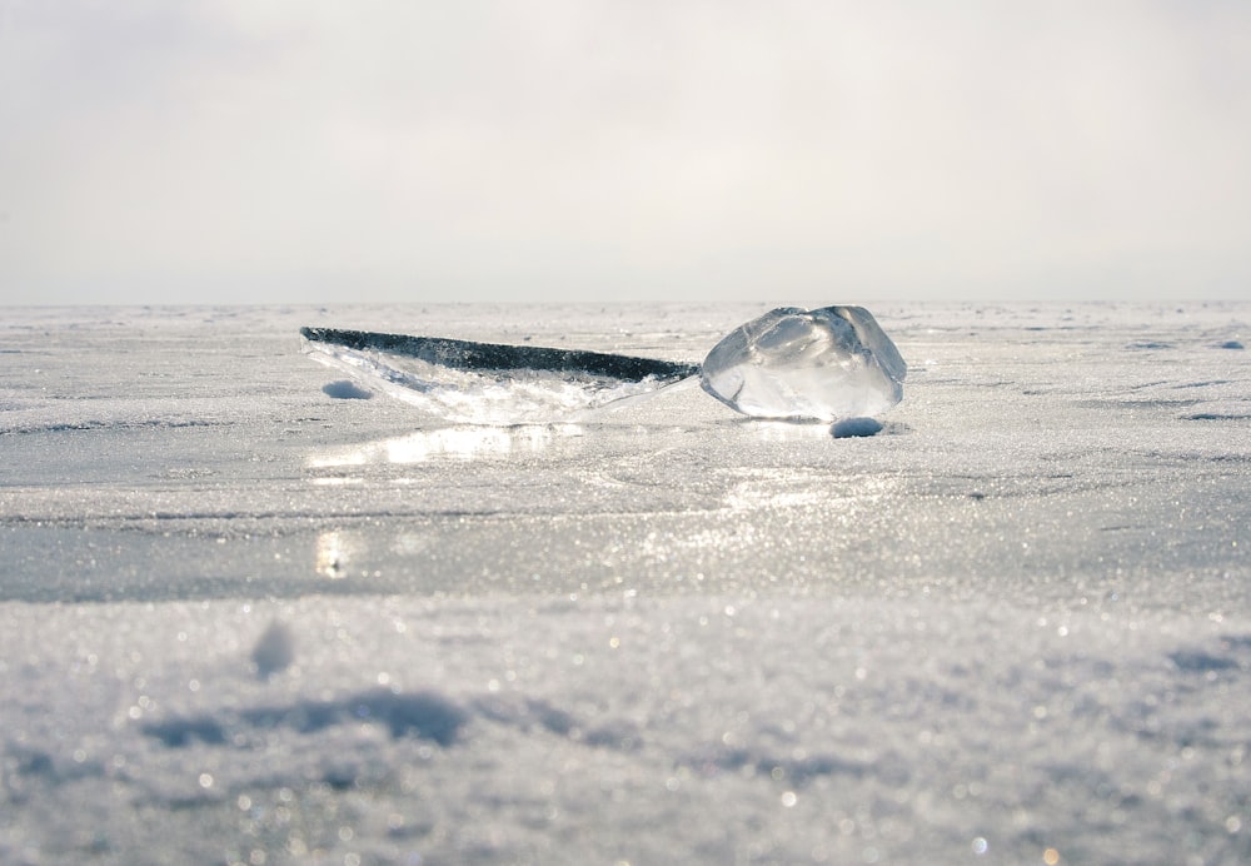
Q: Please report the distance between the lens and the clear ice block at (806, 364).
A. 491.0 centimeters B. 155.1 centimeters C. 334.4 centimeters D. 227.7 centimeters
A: B
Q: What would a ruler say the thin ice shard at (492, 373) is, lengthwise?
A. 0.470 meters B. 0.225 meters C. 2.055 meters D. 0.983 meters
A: A
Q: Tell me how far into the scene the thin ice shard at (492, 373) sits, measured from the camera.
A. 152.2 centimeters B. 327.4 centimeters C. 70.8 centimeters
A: A
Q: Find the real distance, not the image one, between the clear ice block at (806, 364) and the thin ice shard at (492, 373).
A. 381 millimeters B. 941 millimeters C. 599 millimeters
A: A
